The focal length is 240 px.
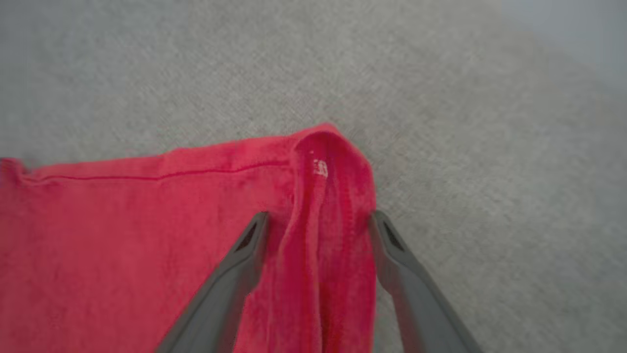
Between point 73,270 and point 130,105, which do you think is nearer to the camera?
point 73,270

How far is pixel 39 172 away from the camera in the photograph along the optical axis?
14.6cm

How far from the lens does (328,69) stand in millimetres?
168

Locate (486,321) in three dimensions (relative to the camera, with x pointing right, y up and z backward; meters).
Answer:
(0.091, -0.075, -0.124)

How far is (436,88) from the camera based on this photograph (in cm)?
16.2

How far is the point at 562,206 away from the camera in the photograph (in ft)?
0.457

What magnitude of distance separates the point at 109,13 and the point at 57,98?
0.083m

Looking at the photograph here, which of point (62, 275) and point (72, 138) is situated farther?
point (72, 138)

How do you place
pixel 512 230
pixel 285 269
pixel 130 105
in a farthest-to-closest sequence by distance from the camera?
1. pixel 130 105
2. pixel 512 230
3. pixel 285 269

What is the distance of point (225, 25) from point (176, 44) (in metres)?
0.039

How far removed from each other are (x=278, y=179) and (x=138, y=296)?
3.90 inches

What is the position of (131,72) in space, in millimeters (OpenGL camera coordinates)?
(-135, 78, -176)

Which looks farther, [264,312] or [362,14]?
[362,14]

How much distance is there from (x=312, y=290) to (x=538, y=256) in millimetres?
128

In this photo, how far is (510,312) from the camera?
0.410ft

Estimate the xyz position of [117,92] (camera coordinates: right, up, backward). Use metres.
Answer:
(-0.142, 0.062, -0.172)

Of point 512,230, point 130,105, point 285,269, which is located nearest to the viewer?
point 285,269

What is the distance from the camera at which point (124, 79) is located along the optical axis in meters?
0.175

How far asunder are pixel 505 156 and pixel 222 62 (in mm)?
198

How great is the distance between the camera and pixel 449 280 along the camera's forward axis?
0.426ft

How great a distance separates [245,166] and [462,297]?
0.444ft

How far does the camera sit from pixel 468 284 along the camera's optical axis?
0.129m

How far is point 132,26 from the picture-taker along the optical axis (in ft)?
0.619
